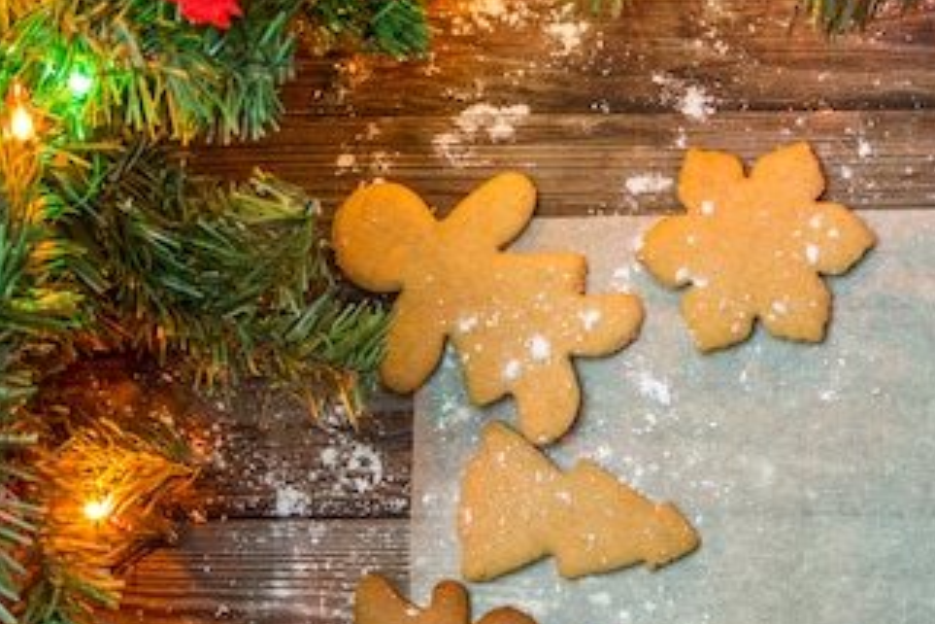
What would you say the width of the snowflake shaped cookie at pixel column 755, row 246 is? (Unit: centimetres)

7.1

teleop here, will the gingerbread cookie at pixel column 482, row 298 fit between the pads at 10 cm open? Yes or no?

Yes.

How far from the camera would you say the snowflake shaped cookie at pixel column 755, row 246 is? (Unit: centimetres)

79.7

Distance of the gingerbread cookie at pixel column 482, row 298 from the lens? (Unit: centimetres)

79.9

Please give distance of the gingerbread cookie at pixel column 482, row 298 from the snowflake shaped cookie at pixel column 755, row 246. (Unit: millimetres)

89

